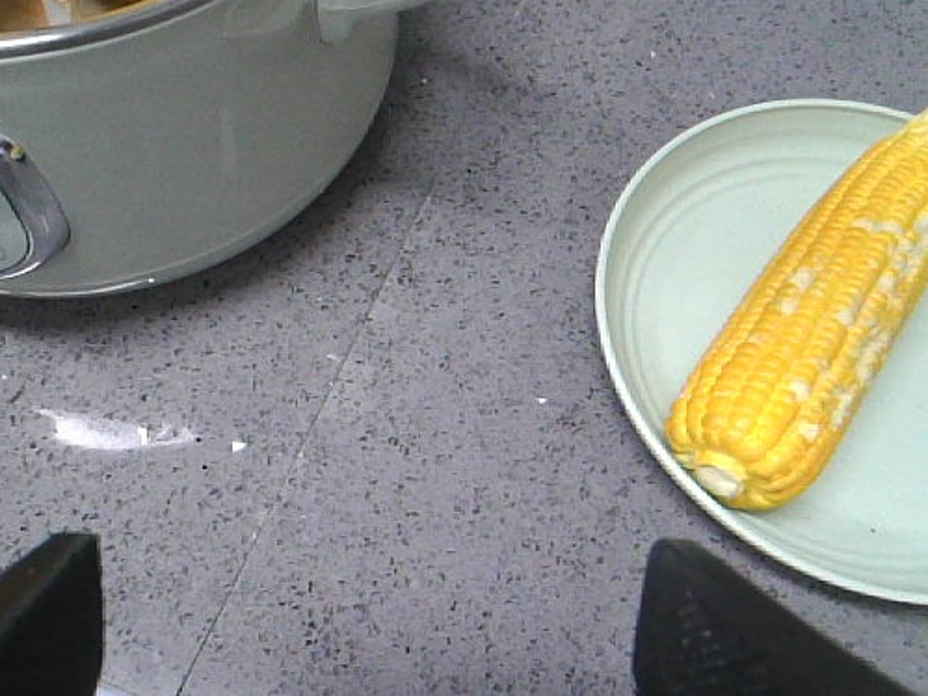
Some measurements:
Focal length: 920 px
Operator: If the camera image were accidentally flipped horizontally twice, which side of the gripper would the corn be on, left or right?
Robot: right
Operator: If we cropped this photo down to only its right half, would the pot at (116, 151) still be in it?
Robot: no
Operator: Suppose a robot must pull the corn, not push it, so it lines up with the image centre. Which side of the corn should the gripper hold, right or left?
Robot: left
